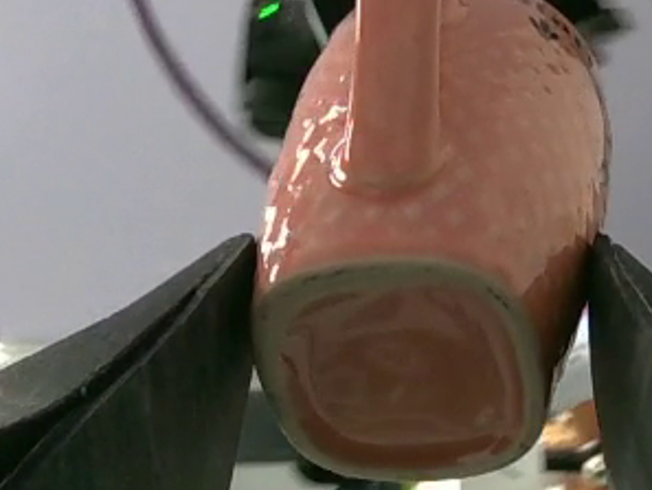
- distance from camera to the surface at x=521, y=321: 119 mm
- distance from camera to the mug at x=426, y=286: 117 mm
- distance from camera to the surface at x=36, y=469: 74 mm
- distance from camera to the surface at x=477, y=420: 131 mm
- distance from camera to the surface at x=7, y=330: 995 mm
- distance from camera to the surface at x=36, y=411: 81 mm
